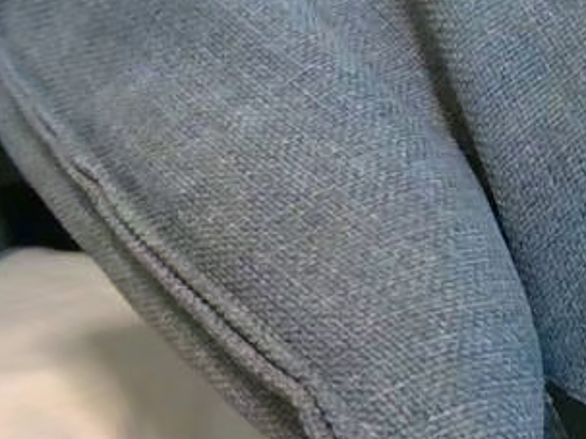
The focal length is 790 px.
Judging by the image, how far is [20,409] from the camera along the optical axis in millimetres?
341

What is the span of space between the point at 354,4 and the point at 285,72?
0.019 meters

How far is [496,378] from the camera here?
7.7 centimetres

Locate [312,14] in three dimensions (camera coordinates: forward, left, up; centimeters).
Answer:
(11.5, -0.3, 2.9)

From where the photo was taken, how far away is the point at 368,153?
97 millimetres

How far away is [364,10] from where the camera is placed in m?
0.118

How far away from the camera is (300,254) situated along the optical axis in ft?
0.292

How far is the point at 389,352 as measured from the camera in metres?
0.078

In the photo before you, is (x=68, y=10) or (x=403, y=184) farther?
(x=68, y=10)

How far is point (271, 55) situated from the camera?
0.110 metres

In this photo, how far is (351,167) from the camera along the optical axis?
96 millimetres

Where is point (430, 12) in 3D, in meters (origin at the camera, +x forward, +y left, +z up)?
(0.115, -0.020, 0.030)

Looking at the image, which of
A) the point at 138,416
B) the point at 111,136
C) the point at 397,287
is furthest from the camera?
the point at 138,416

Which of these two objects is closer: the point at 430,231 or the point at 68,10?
the point at 430,231

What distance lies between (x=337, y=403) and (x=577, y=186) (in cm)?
5.1

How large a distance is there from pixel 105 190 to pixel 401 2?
0.050 m

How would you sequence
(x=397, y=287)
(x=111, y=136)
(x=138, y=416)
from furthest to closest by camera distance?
(x=138, y=416)
(x=111, y=136)
(x=397, y=287)

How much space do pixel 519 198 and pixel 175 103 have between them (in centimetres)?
4.9

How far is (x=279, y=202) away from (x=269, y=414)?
2.5 cm

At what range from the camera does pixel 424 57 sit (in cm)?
11.3

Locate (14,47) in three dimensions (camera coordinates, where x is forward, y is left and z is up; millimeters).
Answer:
(142, 47, 29)

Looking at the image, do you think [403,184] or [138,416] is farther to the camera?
[138,416]

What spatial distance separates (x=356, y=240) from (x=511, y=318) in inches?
0.76
